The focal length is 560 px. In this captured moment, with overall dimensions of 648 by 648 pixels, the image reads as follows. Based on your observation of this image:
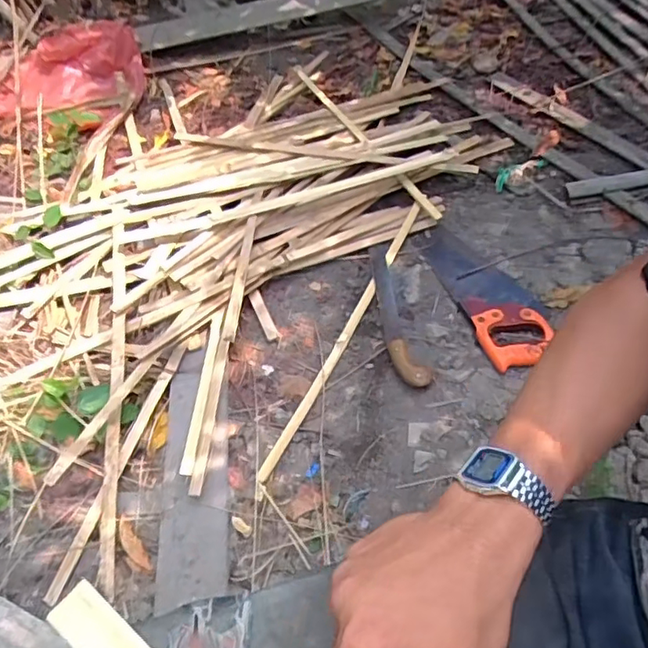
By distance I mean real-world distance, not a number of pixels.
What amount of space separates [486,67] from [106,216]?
3.127 ft

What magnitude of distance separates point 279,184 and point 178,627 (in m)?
0.792

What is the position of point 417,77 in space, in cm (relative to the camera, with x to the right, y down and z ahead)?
(22.5, -59.4, 132.1)

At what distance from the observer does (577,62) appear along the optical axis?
1.276 metres

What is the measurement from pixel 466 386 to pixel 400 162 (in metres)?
0.476

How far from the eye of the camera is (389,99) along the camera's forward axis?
1.279 m

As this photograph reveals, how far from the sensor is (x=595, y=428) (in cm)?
35.7

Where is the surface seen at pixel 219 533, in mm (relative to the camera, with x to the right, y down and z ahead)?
(-146, 294, 816)

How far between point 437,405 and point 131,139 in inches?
36.83

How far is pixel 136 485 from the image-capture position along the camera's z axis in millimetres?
871

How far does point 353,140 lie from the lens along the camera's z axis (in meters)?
1.171

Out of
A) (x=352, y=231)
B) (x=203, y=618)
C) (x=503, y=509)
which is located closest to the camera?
(x=503, y=509)

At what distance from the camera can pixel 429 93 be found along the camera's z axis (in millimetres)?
1273

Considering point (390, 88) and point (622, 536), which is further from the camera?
point (390, 88)

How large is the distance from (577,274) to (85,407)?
0.853m

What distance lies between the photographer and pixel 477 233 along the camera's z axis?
3.415 feet

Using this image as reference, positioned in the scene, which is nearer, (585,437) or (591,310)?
(585,437)

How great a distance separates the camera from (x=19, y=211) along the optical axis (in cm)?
115.1

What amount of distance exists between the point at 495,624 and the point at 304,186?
36.10 inches

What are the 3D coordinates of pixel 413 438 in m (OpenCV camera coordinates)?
(0.137, 0.174, 0.860)

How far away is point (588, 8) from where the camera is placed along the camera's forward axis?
1351 mm

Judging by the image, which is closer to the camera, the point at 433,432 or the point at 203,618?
the point at 203,618

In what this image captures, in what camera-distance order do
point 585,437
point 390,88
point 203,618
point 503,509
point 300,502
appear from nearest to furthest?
point 503,509 < point 585,437 < point 203,618 < point 300,502 < point 390,88
